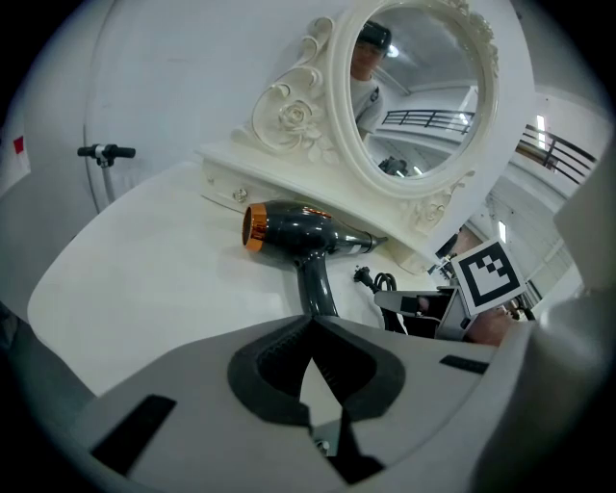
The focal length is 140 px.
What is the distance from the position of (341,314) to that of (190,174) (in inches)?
15.89

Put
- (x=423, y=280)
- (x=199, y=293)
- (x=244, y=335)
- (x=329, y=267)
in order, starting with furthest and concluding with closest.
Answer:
1. (x=423, y=280)
2. (x=329, y=267)
3. (x=199, y=293)
4. (x=244, y=335)

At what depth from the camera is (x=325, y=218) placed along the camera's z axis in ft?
0.615

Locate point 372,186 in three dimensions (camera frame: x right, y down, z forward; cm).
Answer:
(16.5, -14.9, 34.2)

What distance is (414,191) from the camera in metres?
0.353

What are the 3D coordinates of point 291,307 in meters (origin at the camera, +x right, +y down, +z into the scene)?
(-0.022, 0.079, 0.172)

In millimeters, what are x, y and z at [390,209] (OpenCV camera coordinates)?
(246, -106, 401)

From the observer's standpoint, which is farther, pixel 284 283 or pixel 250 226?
pixel 284 283

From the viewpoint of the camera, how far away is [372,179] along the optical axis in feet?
1.083

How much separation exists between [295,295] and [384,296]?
13.0 cm

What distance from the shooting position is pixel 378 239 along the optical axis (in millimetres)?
308

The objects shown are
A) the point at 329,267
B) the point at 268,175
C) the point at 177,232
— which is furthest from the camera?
the point at 329,267

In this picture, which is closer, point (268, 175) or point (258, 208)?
point (258, 208)

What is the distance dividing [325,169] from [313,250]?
23.6cm

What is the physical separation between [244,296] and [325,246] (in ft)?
0.378

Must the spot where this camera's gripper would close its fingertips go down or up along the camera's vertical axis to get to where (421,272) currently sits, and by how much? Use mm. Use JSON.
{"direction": "down", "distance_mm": 42}

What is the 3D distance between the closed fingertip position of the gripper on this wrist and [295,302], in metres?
0.077

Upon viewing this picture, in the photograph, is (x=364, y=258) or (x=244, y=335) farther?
(x=364, y=258)

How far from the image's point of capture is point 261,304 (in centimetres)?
15.6

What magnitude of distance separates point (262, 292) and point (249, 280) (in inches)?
0.84

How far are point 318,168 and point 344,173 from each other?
66 millimetres

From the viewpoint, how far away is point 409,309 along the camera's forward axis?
0.152m

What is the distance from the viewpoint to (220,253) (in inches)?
6.86

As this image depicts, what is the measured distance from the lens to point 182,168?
250 mm

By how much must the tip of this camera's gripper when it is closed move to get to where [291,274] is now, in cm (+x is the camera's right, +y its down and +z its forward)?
(-3.4, -0.9, 9.7)

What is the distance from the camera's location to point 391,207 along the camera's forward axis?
1.299 ft

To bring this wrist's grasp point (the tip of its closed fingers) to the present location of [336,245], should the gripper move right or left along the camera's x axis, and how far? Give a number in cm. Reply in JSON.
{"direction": "right", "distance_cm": 3.1}
